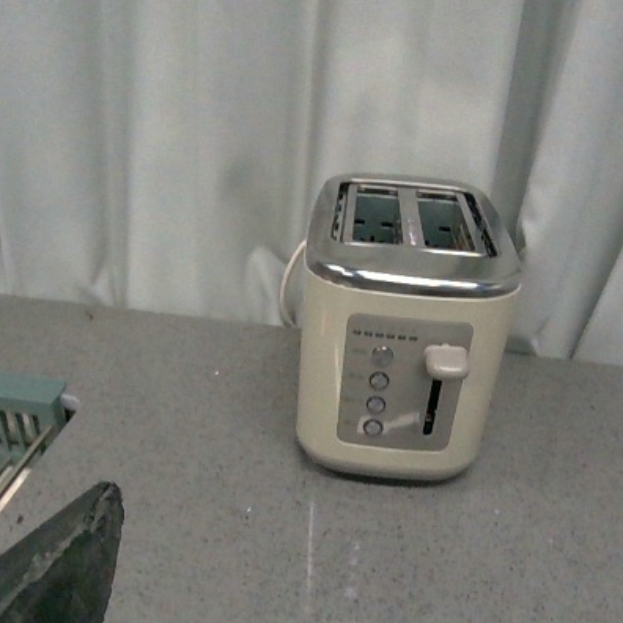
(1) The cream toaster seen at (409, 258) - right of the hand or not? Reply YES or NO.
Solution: YES.
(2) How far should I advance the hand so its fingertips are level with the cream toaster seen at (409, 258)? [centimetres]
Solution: 32.6
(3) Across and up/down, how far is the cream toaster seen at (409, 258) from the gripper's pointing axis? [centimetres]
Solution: right by 5.2, down by 6.8
